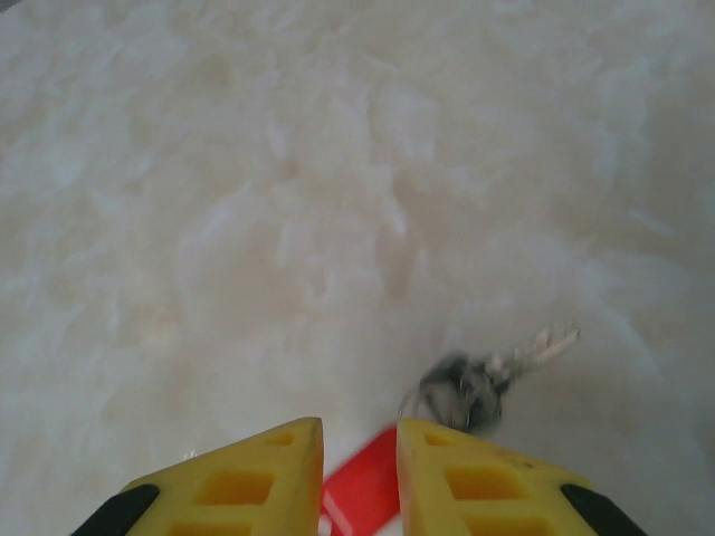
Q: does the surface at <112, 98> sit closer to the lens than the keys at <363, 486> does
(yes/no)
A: No
